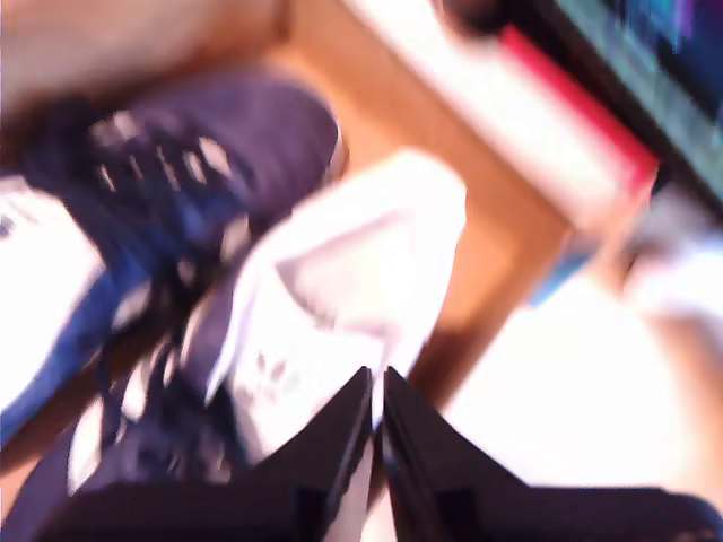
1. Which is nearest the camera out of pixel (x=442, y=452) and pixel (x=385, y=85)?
The nearer to the camera, of pixel (x=442, y=452) and pixel (x=385, y=85), is pixel (x=442, y=452).
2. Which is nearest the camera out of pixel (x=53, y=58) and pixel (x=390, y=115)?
The nearer to the camera, of pixel (x=53, y=58) and pixel (x=390, y=115), is pixel (x=53, y=58).
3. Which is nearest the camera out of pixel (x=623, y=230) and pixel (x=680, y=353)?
The nearer to the camera, of pixel (x=623, y=230) and pixel (x=680, y=353), is pixel (x=623, y=230).
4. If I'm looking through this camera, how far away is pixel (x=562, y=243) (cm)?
From the look of it, pixel (x=562, y=243) is 24.0 centimetres from the camera.
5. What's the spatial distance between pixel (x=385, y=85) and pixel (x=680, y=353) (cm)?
The straight-line distance between pixel (x=385, y=85) and pixel (x=680, y=353) is 26.3 centimetres.
